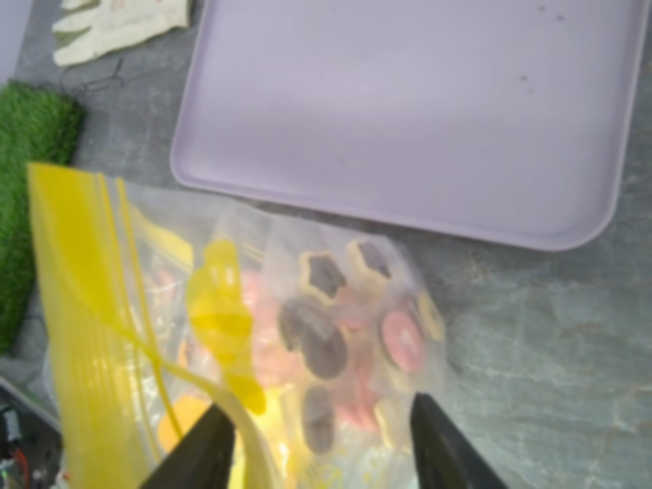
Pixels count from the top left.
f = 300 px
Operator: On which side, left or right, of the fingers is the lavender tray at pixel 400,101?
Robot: right
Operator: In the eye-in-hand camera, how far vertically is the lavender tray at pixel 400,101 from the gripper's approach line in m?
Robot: up: 0.076
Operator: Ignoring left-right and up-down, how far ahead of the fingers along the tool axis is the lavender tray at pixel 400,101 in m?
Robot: 0.213
